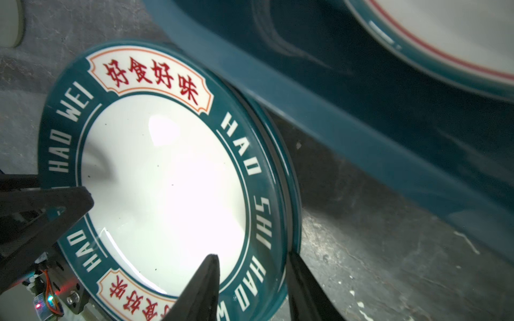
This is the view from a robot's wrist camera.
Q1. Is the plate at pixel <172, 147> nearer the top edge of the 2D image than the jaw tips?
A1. Yes.

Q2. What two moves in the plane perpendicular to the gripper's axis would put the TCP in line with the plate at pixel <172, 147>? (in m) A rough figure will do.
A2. Go 0.05 metres to the left and 0.04 metres up.

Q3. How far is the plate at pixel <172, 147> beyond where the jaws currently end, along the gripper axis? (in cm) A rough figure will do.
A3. It's 5 centimetres.

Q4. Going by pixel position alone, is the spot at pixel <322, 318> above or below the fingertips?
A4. In the photo, the spot at pixel <322, 318> is below the fingertips.

